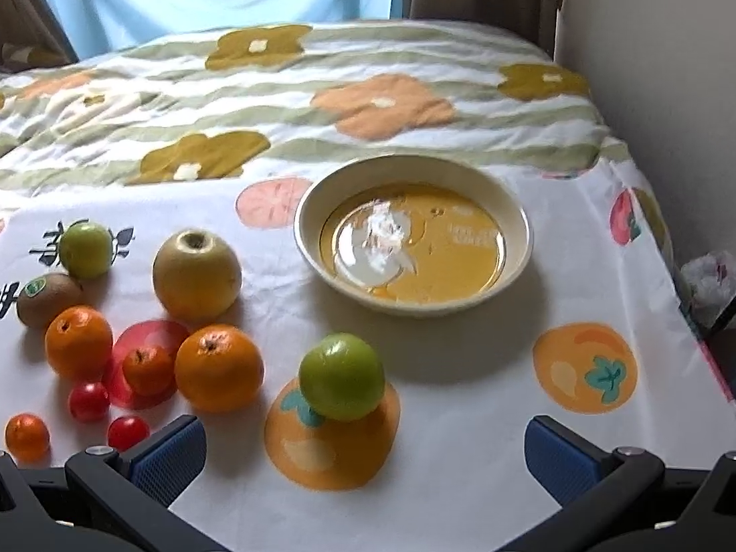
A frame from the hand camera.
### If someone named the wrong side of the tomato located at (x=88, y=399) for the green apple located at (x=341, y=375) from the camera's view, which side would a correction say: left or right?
Right

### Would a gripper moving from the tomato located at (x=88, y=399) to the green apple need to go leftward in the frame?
No

